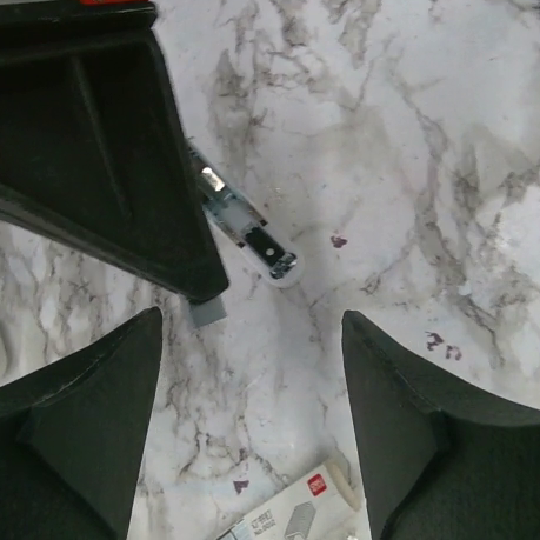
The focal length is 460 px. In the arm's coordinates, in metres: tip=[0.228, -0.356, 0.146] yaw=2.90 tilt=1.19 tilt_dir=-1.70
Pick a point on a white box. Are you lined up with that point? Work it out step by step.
White box: pixel (297, 517)
Spot straight below the gripper: (320, 358)
Offset right in the picture ~ -0.011 m
Offset up in the picture ~ -0.080 m
Picture right, in the arm's axes = (cos(yaw), sin(yaw)) = (cos(2.90), sin(2.90)) = (-0.971, 0.239)
Picture up, in the arm's axes = (-sin(yaw), cos(yaw)) = (-0.239, -0.971)
Move = offset right * picture right + offset up * picture up = -0.011 * (-0.971, 0.239) + (-0.080) * (-0.239, -0.971) = (0.030, 0.075) m
Goal = tip + move = (0.228, -0.356) + (0.030, 0.075) = (0.258, -0.281) m
Distance to move = sqrt(0.030**2 + 0.075**2) = 0.081 m
Lined up (within 0.02 m)? 0.081 >= 0.02, so no
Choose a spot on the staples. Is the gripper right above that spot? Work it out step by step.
Staples: pixel (208, 314)
Spot straight below the gripper: (320, 358)
Offset right in the picture ~ -0.015 m
Offset up in the picture ~ 0.003 m
Picture right, in the arm's axes = (cos(yaw), sin(yaw)) = (cos(2.90), sin(2.90)) = (-0.971, 0.239)
Picture up, in the arm's axes = (-sin(yaw), cos(yaw)) = (-0.239, -0.971)
Move = offset right * picture right + offset up * picture up = -0.015 * (-0.971, 0.239) + 0.003 * (-0.239, -0.971) = (0.014, -0.006) m
Goal = tip + move = (0.228, -0.356) + (0.014, -0.006) = (0.242, -0.362) m
Distance to move = sqrt(0.014**2 + (-0.006)**2) = 0.015 m
Lined up (within 0.02 m)? 0.015 < 0.02, so yes
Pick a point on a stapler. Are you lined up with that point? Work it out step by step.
Stapler: pixel (251, 235)
Spot straight below the gripper: (320, 358)
Offset right in the picture ~ -0.035 m
Offset up in the picture ~ 0.072 m
Picture right, in the arm's axes = (cos(yaw), sin(yaw)) = (cos(2.90), sin(2.90)) = (-0.971, 0.239)
Picture up, in the arm's axes = (-sin(yaw), cos(yaw)) = (-0.239, -0.971)
Move = offset right * picture right + offset up * picture up = -0.035 * (-0.971, 0.239) + 0.072 * (-0.239, -0.971) = (0.017, -0.078) m
Goal = tip + move = (0.228, -0.356) + (0.017, -0.078) = (0.245, -0.434) m
Distance to move = sqrt(0.017**2 + (-0.078)**2) = 0.080 m
Lined up (within 0.02 m)? 0.080 >= 0.02, so no
